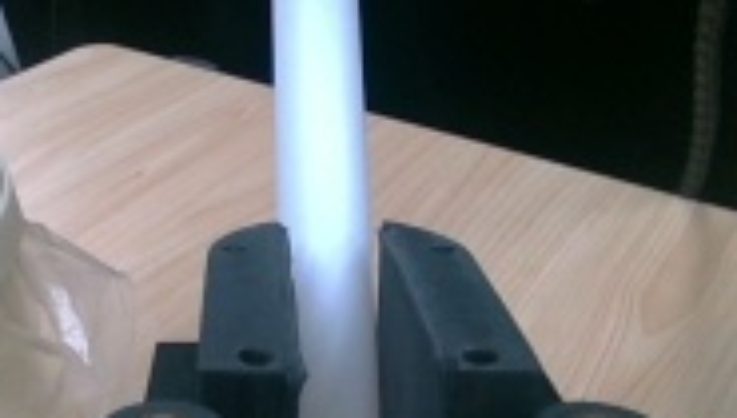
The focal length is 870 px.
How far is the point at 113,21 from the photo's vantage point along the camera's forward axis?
138.5cm

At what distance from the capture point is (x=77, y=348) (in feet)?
0.76

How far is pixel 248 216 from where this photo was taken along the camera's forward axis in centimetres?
45.6

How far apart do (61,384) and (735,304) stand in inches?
12.34

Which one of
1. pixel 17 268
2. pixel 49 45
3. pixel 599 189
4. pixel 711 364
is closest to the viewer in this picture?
pixel 17 268

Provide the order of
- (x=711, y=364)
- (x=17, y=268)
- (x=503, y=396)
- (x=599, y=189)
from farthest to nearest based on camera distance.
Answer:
1. (x=599, y=189)
2. (x=711, y=364)
3. (x=17, y=268)
4. (x=503, y=396)

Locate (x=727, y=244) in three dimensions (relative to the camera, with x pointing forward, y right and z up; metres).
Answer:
(0.456, 0.175, -0.019)

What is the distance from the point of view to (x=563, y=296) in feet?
1.35

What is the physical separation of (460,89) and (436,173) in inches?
17.52

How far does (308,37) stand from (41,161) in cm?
44.0

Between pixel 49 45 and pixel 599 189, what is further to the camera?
pixel 49 45

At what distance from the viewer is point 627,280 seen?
0.42 metres

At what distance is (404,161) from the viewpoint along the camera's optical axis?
1.687 ft

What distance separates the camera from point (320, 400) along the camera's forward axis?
109 millimetres

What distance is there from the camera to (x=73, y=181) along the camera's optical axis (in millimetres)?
482

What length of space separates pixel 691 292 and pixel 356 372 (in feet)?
1.12

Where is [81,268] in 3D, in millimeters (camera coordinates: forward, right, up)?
(252, -87, -18)

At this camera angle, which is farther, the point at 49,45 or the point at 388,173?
the point at 49,45

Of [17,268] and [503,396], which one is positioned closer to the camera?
[503,396]

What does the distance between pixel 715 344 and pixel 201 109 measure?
33.4 cm

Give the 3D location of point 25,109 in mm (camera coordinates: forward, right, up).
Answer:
(558, -230, 67)

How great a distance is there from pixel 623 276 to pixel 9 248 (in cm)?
30.3

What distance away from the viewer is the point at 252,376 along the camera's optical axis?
74 mm
